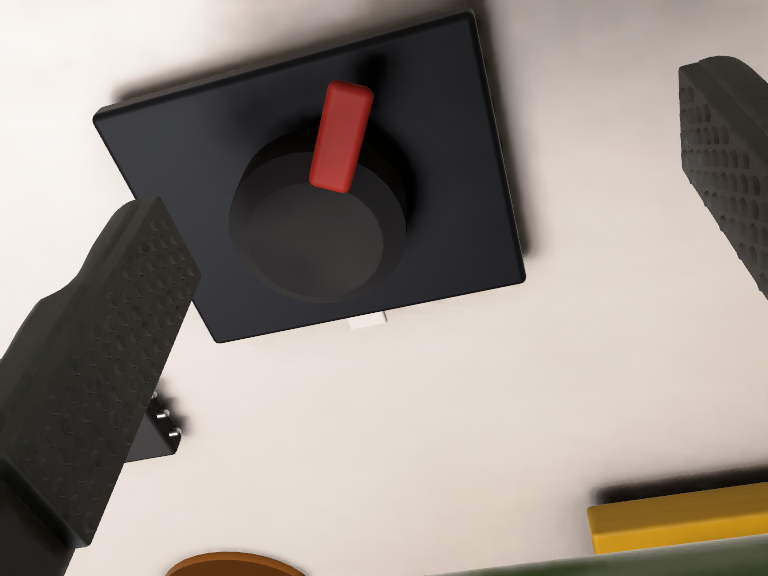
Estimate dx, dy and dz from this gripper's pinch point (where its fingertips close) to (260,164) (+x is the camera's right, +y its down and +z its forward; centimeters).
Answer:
(-3.6, -0.9, 2.7)

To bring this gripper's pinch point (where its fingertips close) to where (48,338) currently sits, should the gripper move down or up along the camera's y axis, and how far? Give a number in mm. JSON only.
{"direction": "down", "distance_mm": 30}

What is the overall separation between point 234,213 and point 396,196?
0.04 m

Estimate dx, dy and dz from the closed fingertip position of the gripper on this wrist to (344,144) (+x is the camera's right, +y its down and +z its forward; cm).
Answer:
(-1.5, -1.0, 1.2)

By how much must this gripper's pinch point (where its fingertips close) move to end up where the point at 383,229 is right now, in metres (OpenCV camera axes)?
(-0.006, 0.007, 0.031)

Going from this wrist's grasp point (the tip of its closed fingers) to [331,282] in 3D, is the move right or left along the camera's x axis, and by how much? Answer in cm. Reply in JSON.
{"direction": "left", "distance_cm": 2.0}

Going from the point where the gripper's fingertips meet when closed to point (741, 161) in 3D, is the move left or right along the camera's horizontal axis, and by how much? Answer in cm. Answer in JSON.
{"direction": "right", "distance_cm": 4.6}

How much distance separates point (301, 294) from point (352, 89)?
6.1 cm

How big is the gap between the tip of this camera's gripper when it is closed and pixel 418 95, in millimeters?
38

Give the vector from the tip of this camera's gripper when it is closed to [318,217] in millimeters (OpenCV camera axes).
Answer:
(-22, 4, 29)

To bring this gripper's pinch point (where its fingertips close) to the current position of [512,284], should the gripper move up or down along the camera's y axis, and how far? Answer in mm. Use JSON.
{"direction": "down", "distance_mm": 21}

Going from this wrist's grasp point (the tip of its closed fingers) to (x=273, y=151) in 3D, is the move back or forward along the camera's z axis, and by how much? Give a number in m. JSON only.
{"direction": "forward", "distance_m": 0.029}

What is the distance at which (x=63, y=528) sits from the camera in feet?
0.34

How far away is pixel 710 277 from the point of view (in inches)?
8.53

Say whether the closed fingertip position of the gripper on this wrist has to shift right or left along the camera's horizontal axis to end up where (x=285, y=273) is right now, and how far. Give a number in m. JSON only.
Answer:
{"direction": "left", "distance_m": 0.032}

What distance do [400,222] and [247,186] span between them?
0.128 feet

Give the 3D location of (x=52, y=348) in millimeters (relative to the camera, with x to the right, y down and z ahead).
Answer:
(-52, 10, 111)

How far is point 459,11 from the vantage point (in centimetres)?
16.3

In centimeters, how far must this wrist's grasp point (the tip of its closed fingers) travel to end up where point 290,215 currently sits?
4.1

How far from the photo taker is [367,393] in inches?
9.91
